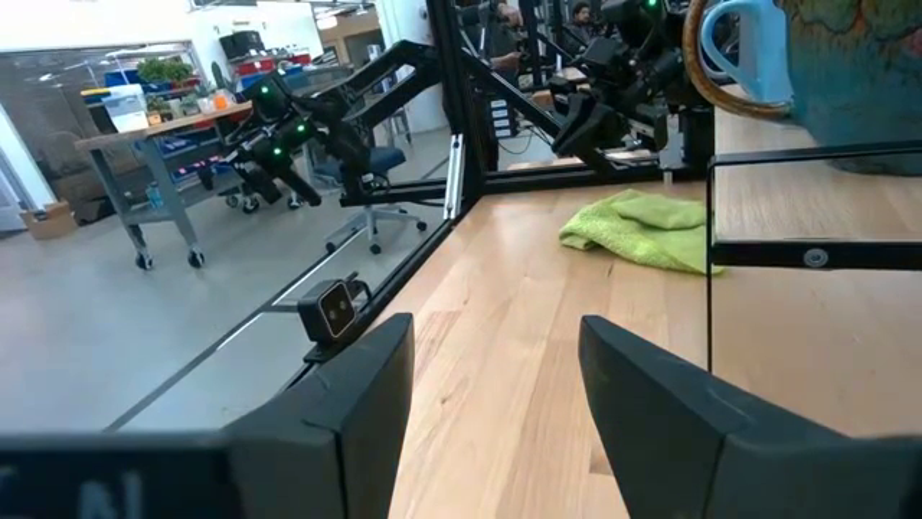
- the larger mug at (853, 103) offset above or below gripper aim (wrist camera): 4.9 cm up
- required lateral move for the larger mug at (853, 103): right
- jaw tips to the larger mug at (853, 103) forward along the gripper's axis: 11.6 cm
